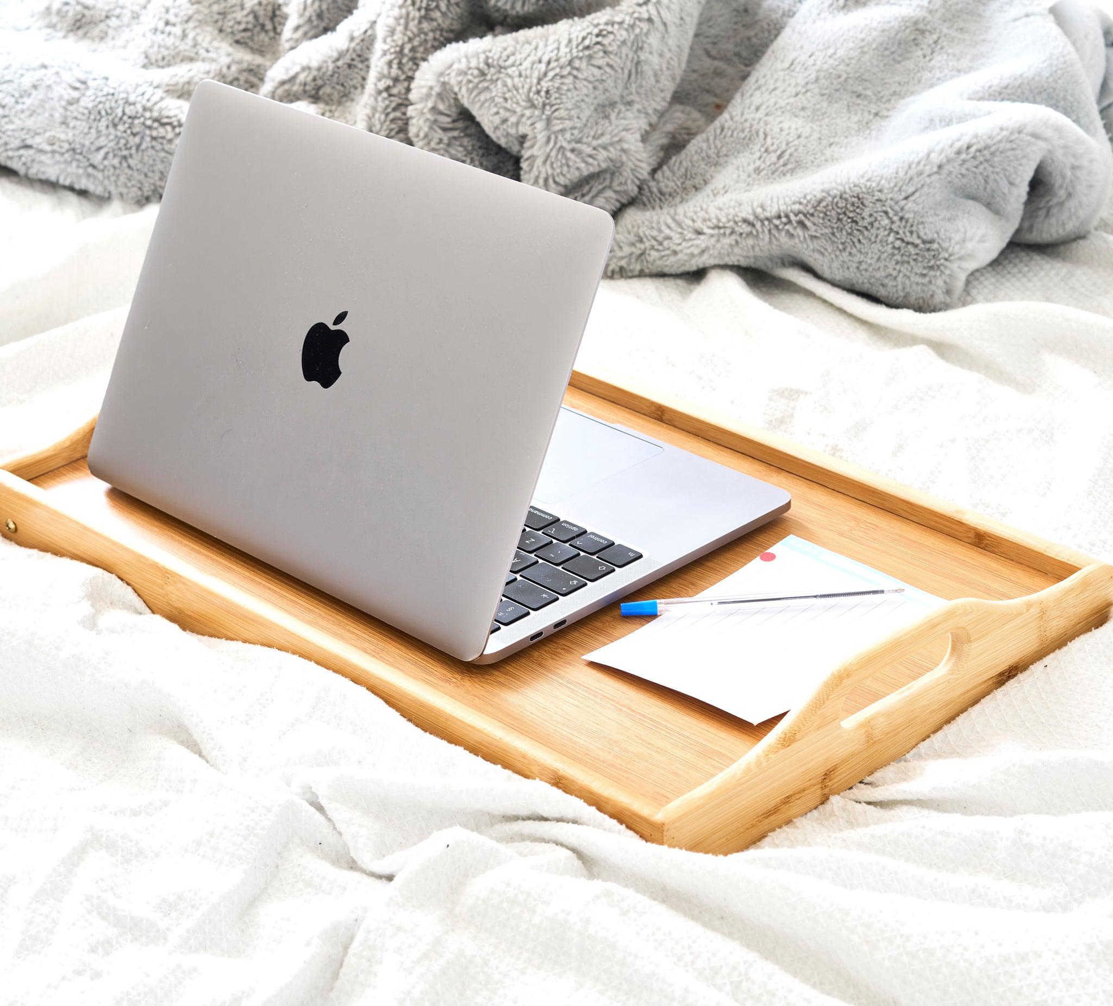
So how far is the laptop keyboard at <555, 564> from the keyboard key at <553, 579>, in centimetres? 1.3 cm
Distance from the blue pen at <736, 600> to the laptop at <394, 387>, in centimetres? 19.3 cm
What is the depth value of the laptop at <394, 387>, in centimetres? 89.2 cm
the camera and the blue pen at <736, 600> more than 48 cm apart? yep
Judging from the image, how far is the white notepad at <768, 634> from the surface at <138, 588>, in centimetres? 30.6 cm
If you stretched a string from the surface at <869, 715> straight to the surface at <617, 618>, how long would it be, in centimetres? 13.5 cm
